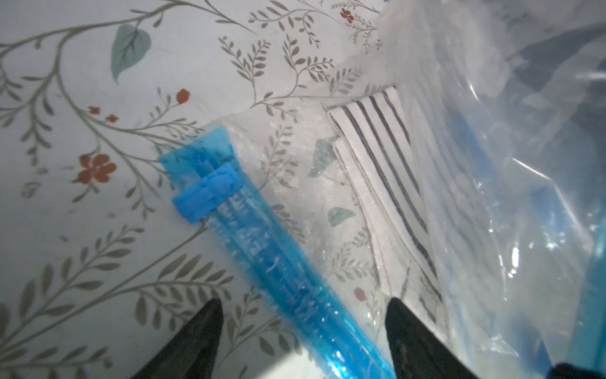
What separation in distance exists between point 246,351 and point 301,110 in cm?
13.3

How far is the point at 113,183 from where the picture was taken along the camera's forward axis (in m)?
0.091

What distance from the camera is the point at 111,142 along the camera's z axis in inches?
3.72

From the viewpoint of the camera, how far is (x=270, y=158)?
0.127 m

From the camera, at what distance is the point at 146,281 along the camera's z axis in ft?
0.293

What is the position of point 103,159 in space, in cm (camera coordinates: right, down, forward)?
(-8.6, -1.2, 9.2)

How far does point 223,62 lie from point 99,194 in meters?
0.092

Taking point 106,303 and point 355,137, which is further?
point 355,137

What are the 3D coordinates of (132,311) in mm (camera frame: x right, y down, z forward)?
(-68, 46, 85)

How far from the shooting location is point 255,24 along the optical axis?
0.476 feet

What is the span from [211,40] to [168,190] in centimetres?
8.9

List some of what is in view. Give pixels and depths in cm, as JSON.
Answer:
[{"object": "blue slider clip", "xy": [208, 191], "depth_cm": 10.1}]

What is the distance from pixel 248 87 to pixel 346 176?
84 mm

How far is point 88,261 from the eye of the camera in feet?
0.271

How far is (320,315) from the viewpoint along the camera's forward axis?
0.119 m

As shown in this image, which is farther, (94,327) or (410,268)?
(410,268)

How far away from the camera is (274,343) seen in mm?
106

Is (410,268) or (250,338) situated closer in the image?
(250,338)
